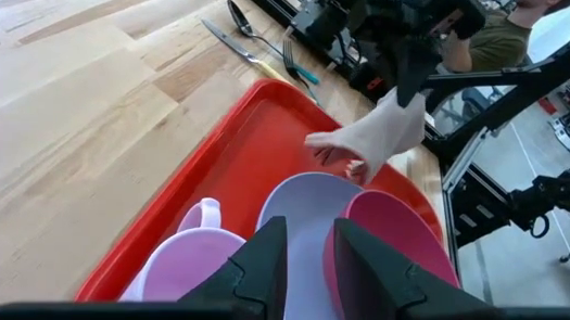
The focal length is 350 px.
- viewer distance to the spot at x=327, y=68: 0.71 meters.
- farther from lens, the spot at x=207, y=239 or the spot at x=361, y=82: The spot at x=361, y=82.
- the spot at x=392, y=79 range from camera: 0.44 meters.
